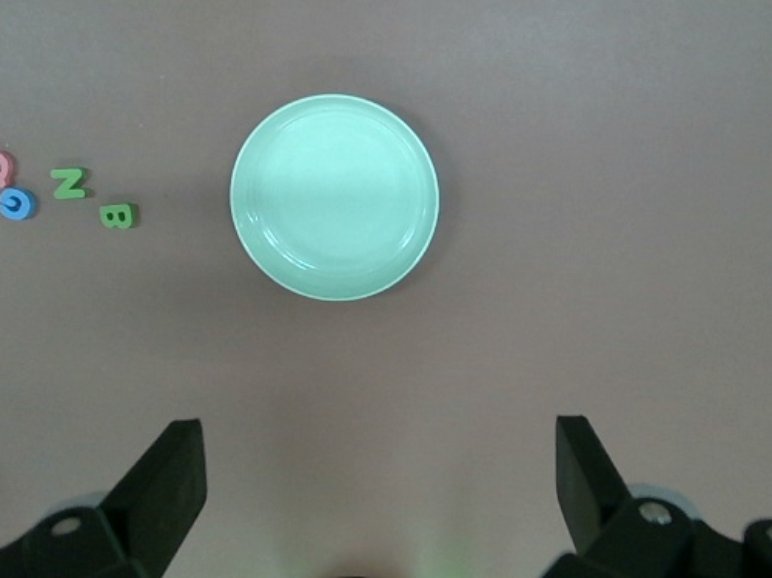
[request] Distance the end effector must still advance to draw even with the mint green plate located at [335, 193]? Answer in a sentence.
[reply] Counting only the direction the gripper points, the mint green plate located at [335, 193] is ahead of the jaw tips by 0.429 m.
